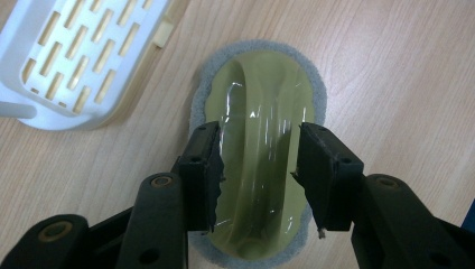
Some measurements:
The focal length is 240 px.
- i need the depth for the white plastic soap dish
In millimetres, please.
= 145
